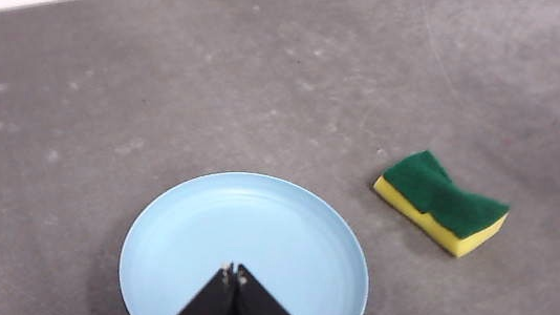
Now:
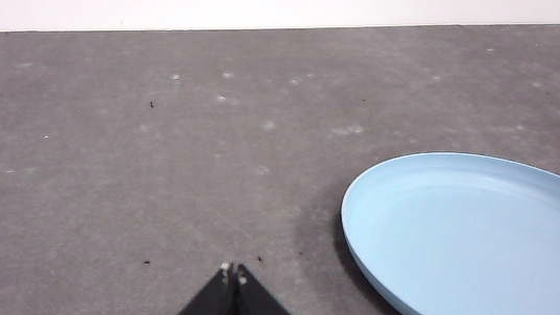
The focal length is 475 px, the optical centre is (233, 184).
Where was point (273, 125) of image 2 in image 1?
[57, 154]
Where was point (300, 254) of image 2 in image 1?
[92, 311]
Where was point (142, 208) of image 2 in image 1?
out of view
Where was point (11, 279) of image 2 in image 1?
out of view
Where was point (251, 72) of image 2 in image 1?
[27, 79]
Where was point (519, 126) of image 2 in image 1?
[273, 110]
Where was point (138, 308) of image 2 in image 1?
out of view
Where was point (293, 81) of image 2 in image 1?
[72, 85]
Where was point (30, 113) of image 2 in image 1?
out of view
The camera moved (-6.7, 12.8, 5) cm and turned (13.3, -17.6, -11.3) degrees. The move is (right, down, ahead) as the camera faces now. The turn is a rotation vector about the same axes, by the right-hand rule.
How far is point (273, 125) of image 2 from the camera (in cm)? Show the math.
Match in image 1: (57, 154)
Lens distortion: small
Without the rotation = (57, 154) rotated by (-13.3, 17.6, 11.3) degrees = (208, 245)
Parallax in y = 245 − 125 = 120 px
Pixels from centre = 245 − 184 = 61 px
Depth = (focal length × move down − pixels from centre × move ahead) / parallax = (475 × 12.8 − 61 × 5) / 120 = (6080 − 305) / 120 = 5775 / 120 = 48.1 cm
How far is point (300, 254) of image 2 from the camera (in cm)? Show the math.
Match in image 1: (92, 311)
Lens distortion: small
Without the rotation = (92, 311) rotated by (-13.3, 17.6, 11.3) degrees = (202, 411)
Parallax in y = 411 − 254 = 157 px
Pixels from centre = 411 − 184 = 227 px
Depth = (focal length × move down − pixels from centre × move ahead) / parallax = (475 × 12.8 − 227 × 5) / 157 = (6080 − 1135) / 157 = 4945 / 157 = 31.5 cm
